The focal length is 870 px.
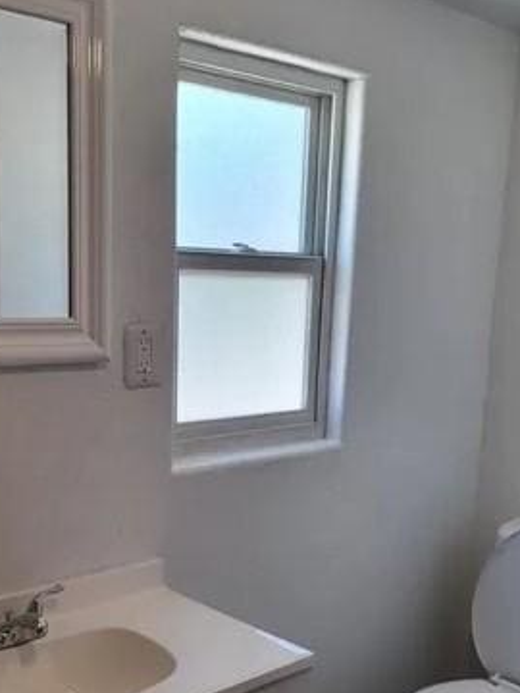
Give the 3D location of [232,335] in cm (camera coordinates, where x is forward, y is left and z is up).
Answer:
(217, 7, 2)

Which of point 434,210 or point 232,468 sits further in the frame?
point 434,210

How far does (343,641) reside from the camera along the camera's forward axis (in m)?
2.38

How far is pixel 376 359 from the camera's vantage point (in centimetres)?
240

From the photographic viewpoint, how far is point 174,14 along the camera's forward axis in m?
1.86

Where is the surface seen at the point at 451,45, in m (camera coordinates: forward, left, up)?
(2.52, -0.52, 0.81)

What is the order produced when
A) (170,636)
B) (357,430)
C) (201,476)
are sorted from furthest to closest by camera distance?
1. (357,430)
2. (201,476)
3. (170,636)

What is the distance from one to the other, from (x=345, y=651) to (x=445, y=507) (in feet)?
1.92

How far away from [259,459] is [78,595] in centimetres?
58

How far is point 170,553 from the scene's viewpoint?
1.93m

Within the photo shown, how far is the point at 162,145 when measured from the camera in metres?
1.85

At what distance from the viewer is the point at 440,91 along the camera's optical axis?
8.21ft

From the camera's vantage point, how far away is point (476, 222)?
2.69m

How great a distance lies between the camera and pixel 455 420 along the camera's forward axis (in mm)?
2708

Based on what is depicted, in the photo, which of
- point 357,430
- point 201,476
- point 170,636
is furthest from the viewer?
point 357,430

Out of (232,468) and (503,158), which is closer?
(232,468)

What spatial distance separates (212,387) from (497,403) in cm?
110

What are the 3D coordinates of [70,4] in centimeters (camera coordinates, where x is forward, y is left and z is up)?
(167, 35, 62)

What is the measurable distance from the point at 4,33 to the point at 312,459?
1.22 m

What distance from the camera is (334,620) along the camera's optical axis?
2.35 metres

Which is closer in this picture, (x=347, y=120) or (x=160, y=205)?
(x=160, y=205)

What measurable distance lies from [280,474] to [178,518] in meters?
0.33

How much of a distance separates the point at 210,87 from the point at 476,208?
0.99 metres
